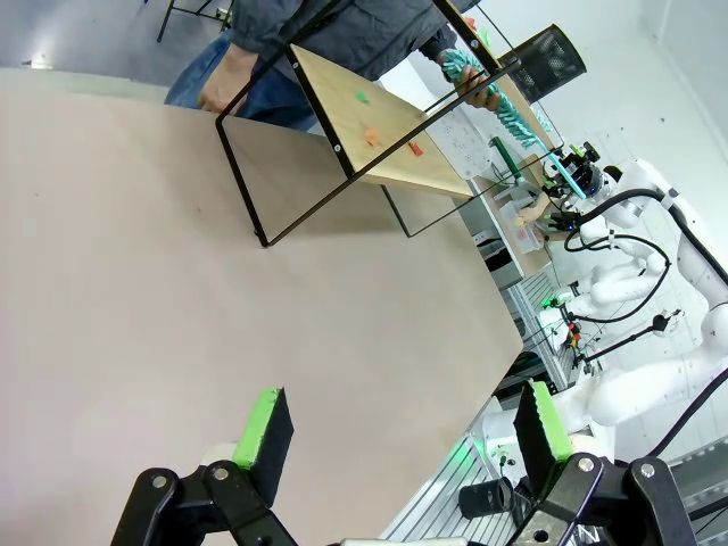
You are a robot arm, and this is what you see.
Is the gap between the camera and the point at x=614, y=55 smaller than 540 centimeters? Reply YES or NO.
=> YES
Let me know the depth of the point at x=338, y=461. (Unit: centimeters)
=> 43.5 centimeters
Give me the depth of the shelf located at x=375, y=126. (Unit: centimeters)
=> 52.7 centimeters
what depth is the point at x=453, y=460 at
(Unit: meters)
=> 0.850 meters
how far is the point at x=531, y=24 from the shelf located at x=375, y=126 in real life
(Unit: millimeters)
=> 3270 millimeters
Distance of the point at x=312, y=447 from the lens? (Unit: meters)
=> 0.417 meters
